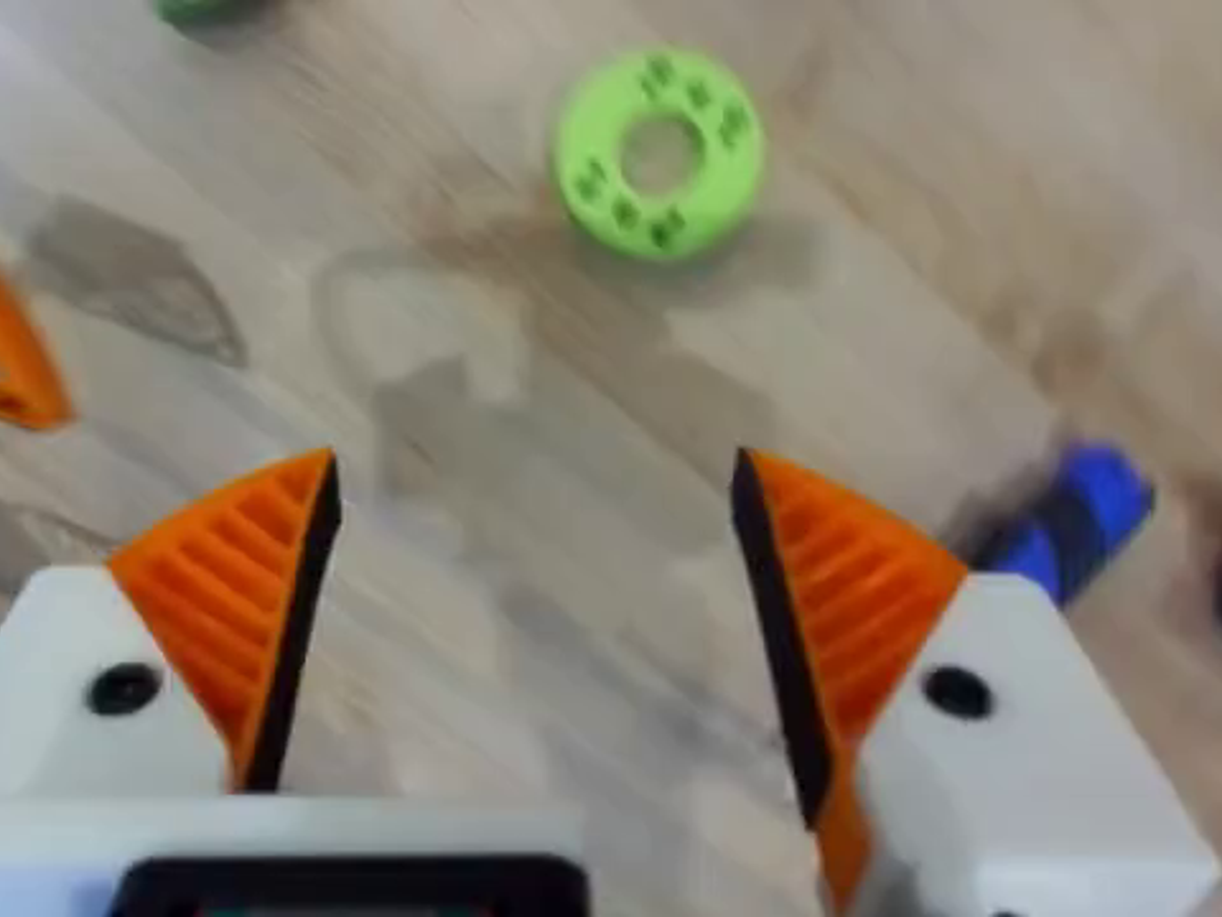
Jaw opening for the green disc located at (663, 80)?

About 8.8 centimetres.

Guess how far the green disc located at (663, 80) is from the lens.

39.5 centimetres, roughly.

